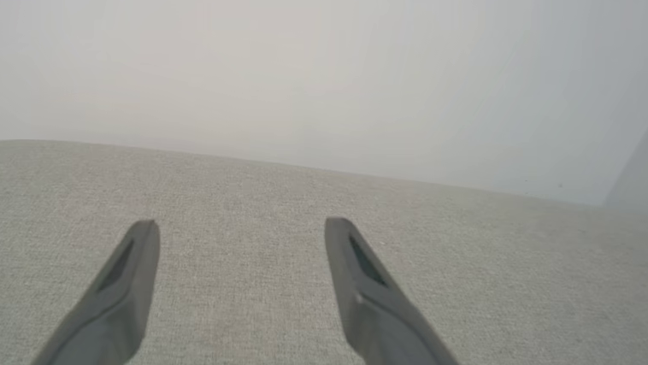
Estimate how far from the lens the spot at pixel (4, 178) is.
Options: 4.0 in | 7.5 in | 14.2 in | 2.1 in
14.2 in
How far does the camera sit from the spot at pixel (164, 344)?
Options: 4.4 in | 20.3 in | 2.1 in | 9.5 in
9.5 in
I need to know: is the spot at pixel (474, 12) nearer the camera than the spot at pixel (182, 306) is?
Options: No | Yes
No
